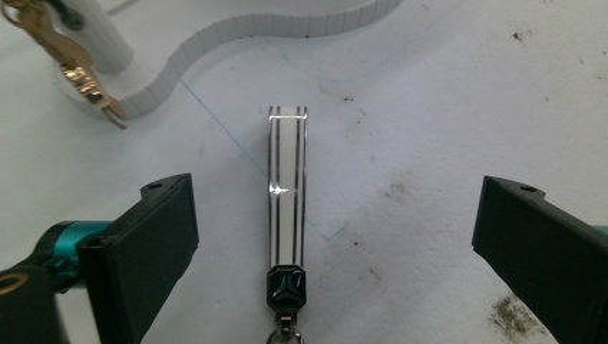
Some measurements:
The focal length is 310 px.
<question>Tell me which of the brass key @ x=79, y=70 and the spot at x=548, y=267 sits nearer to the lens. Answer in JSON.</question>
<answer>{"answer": "spot at x=548, y=267"}</answer>
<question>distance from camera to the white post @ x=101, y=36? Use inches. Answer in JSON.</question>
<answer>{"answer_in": 5.4}</answer>
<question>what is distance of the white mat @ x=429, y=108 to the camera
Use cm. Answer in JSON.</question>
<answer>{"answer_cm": 16.8}</answer>
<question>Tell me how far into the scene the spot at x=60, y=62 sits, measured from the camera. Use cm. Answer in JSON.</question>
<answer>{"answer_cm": 10.2}</answer>
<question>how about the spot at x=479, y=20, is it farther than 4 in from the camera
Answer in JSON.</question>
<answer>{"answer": true}</answer>
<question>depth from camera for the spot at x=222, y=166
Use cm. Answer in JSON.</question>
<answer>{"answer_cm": 15.3}</answer>
